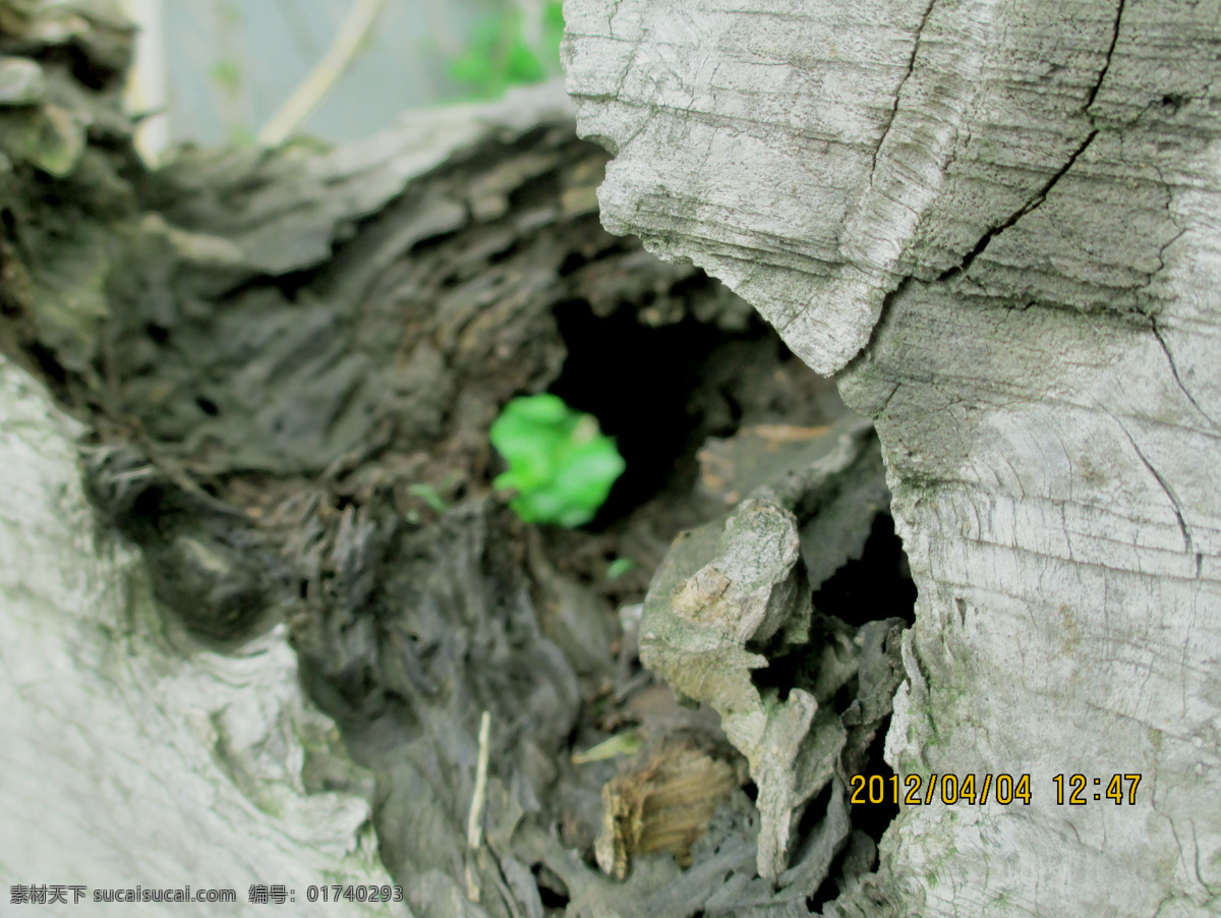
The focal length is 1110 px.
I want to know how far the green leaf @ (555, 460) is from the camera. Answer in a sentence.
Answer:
The z-distance from the camera to the green leaf @ (555, 460) is 40.5 cm.
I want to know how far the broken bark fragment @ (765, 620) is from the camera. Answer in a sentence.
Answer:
The z-distance from the camera to the broken bark fragment @ (765, 620) is 26.5 cm.
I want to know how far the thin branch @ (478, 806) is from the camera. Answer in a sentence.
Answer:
The z-distance from the camera to the thin branch @ (478, 806) is 31.6 cm.
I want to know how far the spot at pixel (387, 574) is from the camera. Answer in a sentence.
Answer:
The z-distance from the camera to the spot at pixel (387, 574) is 36.2 cm.
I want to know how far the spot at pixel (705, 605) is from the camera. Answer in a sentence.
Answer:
The z-distance from the camera to the spot at pixel (705, 605) is 26.8 cm.
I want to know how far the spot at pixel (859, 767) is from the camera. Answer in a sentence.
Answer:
The z-distance from the camera to the spot at pixel (859, 767) is 27.1 cm.
